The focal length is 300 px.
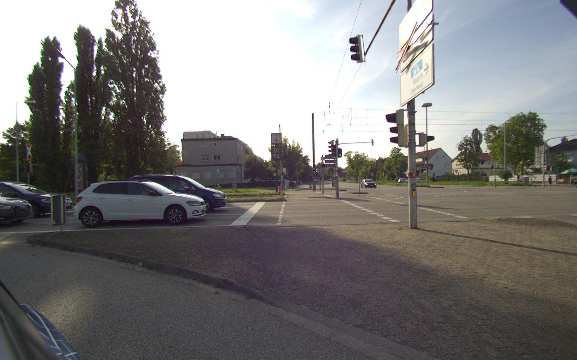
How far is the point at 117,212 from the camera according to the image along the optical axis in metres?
9.36

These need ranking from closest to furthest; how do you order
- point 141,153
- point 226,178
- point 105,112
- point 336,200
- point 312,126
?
point 336,200 → point 312,126 → point 141,153 → point 105,112 → point 226,178

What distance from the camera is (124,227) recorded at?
9485 millimetres

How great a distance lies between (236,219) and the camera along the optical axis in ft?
35.8

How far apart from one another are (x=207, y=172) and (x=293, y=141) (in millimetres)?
22404

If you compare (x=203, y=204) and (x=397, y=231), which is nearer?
(x=397, y=231)

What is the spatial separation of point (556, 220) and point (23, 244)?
1401 centimetres

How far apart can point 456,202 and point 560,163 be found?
57142mm

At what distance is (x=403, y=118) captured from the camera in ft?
26.2

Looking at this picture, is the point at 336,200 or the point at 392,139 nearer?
the point at 392,139

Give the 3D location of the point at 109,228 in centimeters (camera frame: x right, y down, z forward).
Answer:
(-542, 149, 930)

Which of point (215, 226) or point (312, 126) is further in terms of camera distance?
point (312, 126)

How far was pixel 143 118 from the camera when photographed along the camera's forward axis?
44.4 meters

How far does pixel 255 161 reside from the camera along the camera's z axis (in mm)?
61243

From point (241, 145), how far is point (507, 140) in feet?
200

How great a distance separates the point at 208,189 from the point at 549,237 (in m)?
11.5

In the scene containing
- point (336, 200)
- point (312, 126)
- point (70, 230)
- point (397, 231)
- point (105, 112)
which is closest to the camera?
point (397, 231)

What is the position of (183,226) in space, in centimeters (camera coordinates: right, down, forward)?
(-320, 147, 949)

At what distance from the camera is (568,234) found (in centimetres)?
690

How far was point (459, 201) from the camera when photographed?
1639cm

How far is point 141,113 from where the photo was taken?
44.6 metres

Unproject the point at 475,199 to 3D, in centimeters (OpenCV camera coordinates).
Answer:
(1144, 118, 1789)

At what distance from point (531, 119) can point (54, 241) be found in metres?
80.3
